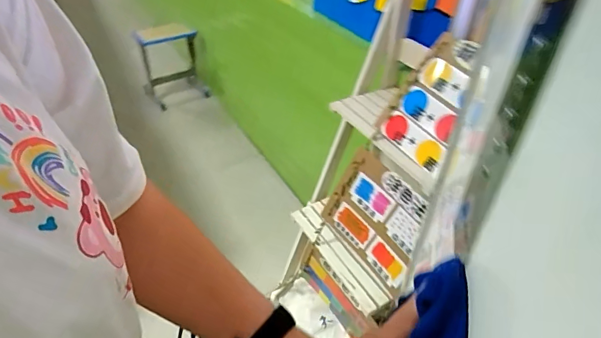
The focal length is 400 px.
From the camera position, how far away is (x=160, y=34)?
2.334 m

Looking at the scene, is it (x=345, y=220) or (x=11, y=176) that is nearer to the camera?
(x=11, y=176)

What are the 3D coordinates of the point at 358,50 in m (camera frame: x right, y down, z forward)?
(0.175, -0.354, 1.198)

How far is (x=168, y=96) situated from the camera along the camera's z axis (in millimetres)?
2682

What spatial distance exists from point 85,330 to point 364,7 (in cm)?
110.1

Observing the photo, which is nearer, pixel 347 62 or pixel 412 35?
pixel 412 35

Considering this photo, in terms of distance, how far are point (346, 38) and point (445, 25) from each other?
418 millimetres

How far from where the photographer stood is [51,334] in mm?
164

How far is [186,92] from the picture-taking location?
8.774 ft

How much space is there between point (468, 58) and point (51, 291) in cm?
75.3

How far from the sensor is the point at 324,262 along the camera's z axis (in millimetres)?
1008

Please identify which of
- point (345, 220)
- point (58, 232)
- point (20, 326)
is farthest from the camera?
point (345, 220)

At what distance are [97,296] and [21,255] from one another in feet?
0.133

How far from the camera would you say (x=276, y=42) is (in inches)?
67.11

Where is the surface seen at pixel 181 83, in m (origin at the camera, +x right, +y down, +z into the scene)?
(-0.792, -0.568, 2.663)

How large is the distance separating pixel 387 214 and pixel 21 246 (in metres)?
0.754

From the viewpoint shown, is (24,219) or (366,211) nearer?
(24,219)

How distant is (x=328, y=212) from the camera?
3.154 feet

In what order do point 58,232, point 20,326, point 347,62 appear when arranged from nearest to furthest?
1. point 20,326
2. point 58,232
3. point 347,62

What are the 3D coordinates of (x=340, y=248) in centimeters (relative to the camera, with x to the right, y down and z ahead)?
(10.2, 20.3, 101.7)

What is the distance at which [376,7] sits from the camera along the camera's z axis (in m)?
1.053

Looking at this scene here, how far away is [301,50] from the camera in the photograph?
1.565m

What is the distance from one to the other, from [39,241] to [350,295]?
33.78 inches
